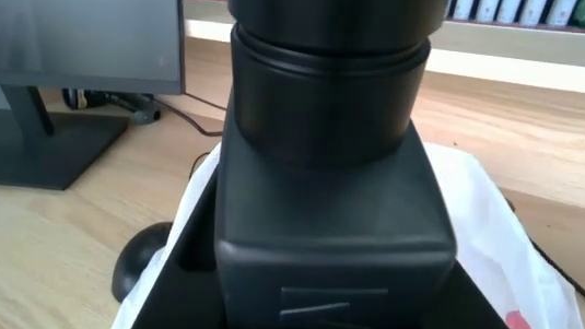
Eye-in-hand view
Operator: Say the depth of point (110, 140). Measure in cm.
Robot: Roughly 47.9 centimetres
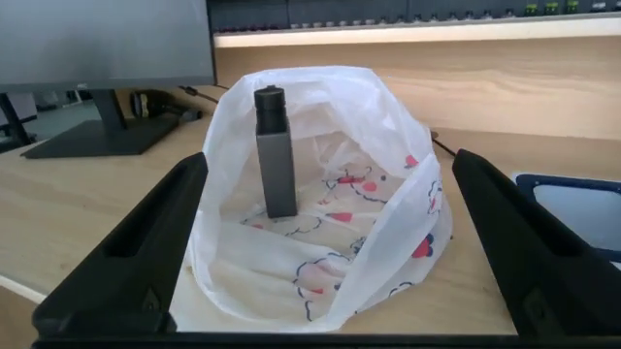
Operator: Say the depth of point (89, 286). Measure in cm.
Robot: Roughly 6.3 centimetres
